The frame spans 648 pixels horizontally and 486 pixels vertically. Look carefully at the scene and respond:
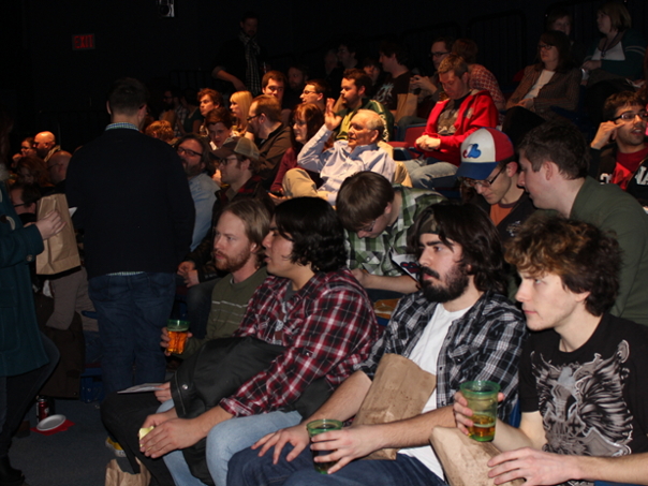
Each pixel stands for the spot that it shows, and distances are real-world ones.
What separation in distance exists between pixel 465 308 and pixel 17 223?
6.62ft

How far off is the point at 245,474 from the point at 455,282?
0.93 m

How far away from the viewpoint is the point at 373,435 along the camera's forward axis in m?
2.00

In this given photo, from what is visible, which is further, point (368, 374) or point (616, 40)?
point (616, 40)

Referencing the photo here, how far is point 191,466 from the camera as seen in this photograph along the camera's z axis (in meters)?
2.51

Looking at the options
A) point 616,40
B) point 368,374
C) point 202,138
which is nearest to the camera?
point 368,374

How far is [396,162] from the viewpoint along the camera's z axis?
189 inches

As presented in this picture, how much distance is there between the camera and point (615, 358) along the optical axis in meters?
1.76

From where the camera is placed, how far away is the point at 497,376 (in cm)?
205

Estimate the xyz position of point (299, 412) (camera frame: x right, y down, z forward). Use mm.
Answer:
(-88, 620, 2495)

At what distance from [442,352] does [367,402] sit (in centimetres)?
29

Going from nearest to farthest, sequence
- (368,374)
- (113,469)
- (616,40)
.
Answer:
(368,374) < (113,469) < (616,40)

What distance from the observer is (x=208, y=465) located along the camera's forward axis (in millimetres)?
2425

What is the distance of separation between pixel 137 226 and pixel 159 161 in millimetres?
353

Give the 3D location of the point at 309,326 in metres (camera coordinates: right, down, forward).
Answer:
(-0.05, 0.31, 2.51)

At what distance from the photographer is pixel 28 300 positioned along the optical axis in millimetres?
3011

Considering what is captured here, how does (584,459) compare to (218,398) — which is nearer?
(584,459)

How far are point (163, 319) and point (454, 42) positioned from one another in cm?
448

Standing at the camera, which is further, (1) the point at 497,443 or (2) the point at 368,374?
(2) the point at 368,374

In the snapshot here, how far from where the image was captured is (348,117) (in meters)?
5.56

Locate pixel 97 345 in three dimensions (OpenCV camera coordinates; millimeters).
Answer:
(-1448, 657, 4325)

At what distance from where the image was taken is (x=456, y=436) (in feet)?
5.86

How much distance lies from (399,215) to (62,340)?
2196 mm
